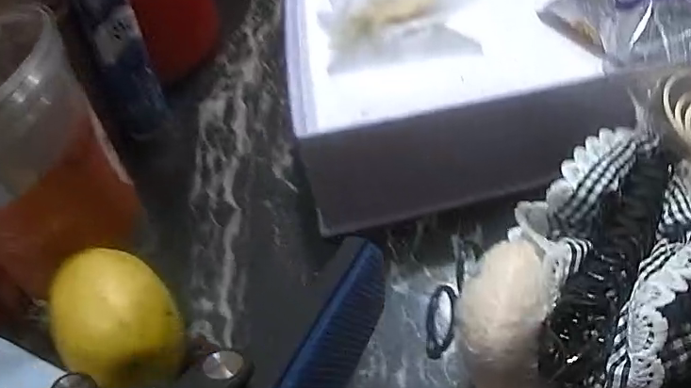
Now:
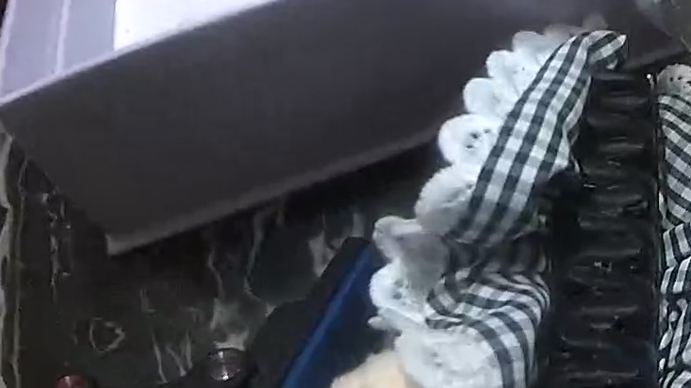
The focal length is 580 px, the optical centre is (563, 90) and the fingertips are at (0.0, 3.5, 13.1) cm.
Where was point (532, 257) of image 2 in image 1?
[591, 229]
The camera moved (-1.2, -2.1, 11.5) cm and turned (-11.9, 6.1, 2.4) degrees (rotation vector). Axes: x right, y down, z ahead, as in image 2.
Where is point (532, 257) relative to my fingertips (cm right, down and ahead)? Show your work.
In image 1: (591, 229)
Lens distortion: small
Corrected for the turn = (591, 229) rotated by (11.9, -6.1, -2.4) degrees = (532, 106)
Parallax in y = 106 - 257 = -151 px
Pixels from centre = 106 - 90 = 16 px
Depth = (focal length × move down - pixels from centre × move ahead) / parallax = (580 × (-2.1) - 16 × 11.5) / (-151) = (-1218 - 184) / (-151) = -1402 / (-151) = 9.3 cm
Right of the camera = (x - centre x) × depth / focal length = (532 - 563) × 9.3 / 580 = -0.5 cm
Down from the camera = (y - centre y) × depth / focal length = (257 - 90) × 9.3 / 580 = 2.7 cm
From the fingertips = (right, down, depth) - fingertips = (-0.5, 2.7, 9.3) - (0.0, 3.5, 13.1) = (-0.5, -0.8, -3.8) cm
If I closed now, would that point be between the fingertips? maybe
